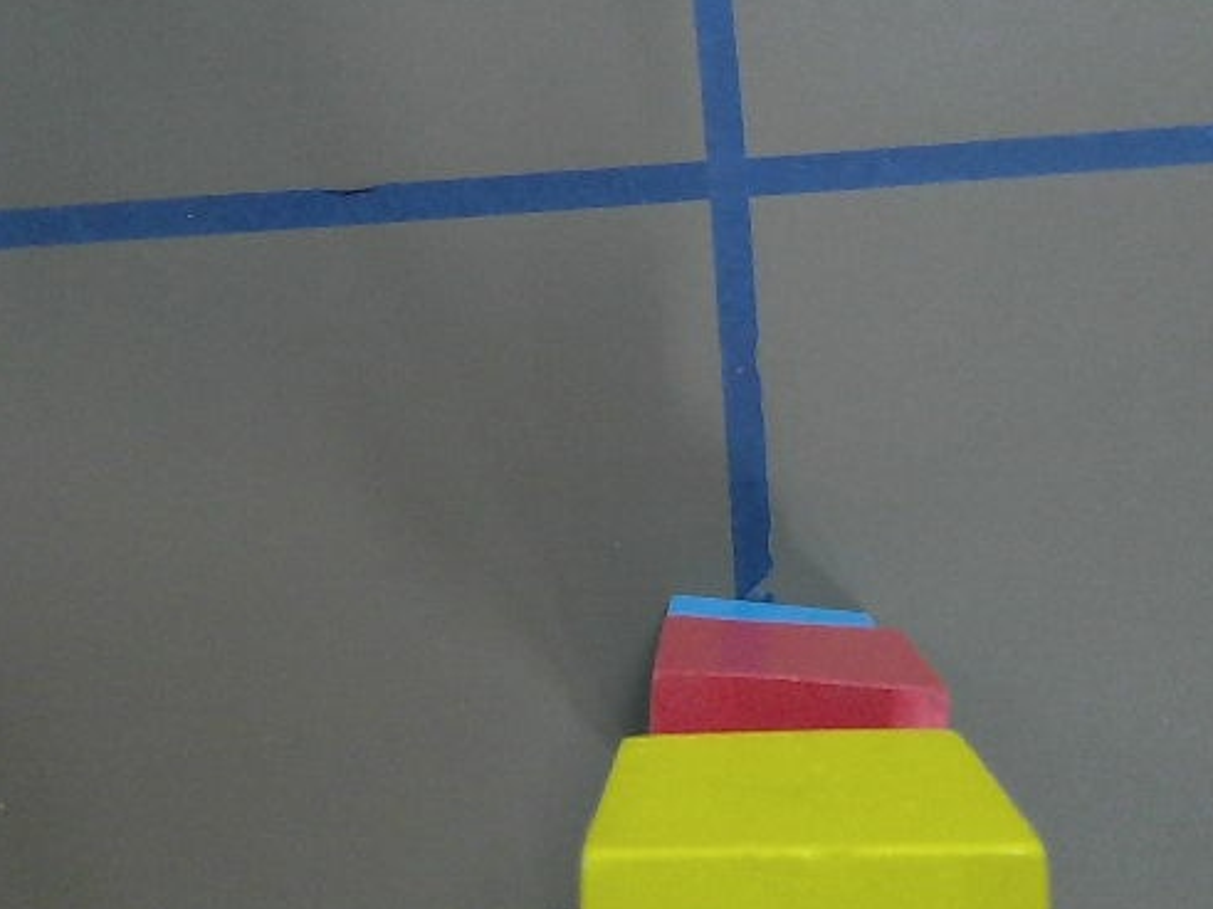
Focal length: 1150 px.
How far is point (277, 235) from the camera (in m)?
0.290
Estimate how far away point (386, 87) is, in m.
0.291
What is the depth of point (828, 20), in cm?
29.0
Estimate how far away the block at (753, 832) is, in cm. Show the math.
Physical size ≈ 5.3 cm
Edges: (589, 832), (1033, 832)
Size in pixels = 1033 − 589 = 444 px
Distance from the camera = focal length × physical size / size in pixels = 1150 × 5.3 / 444 = 13.7 cm
